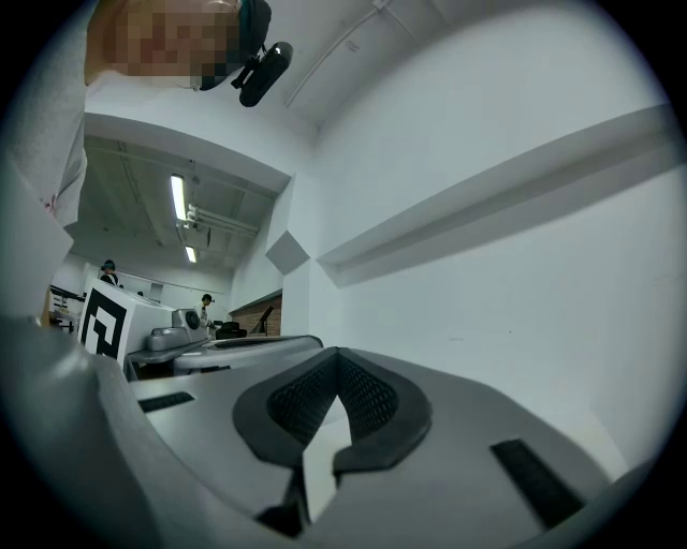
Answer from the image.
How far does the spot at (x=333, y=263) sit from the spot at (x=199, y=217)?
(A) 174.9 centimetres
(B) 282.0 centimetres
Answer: B
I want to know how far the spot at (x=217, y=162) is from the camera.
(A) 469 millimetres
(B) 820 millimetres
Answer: B
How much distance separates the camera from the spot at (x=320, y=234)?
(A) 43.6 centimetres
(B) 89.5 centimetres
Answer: B
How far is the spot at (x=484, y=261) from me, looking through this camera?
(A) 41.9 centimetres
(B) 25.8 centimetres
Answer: A
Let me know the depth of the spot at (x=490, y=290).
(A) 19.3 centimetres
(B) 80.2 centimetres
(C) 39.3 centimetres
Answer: C
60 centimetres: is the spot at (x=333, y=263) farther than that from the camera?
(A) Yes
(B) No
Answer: A
